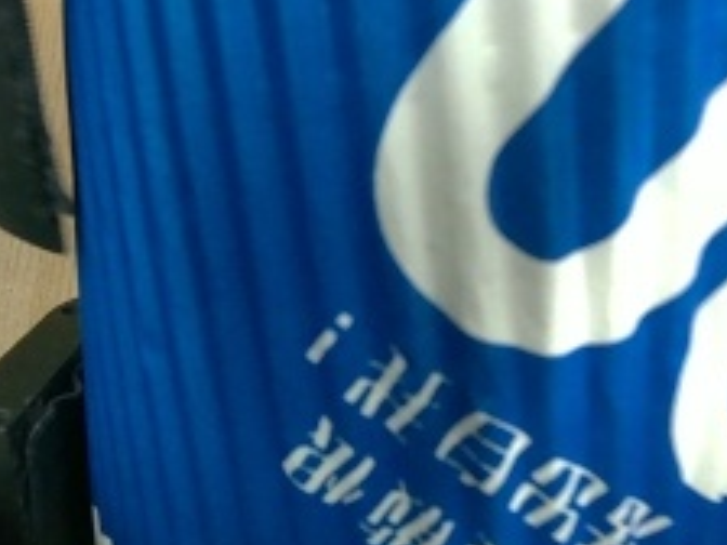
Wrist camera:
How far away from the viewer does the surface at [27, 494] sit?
~6.7 centimeters
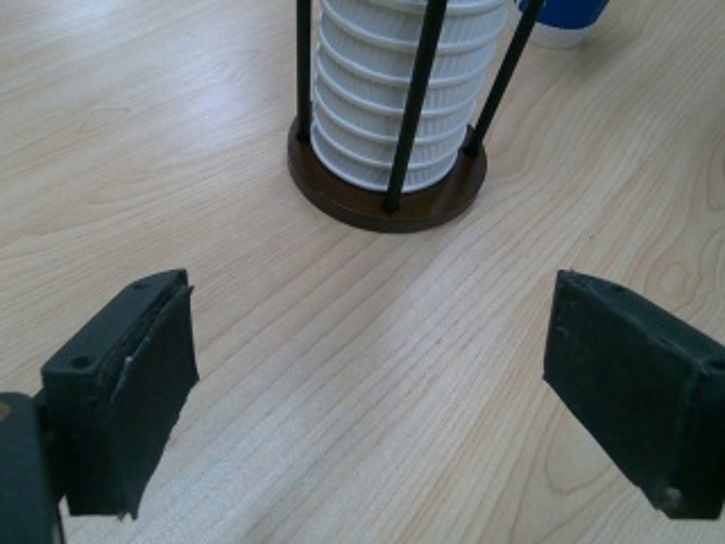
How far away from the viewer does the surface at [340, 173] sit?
~24.5 centimeters
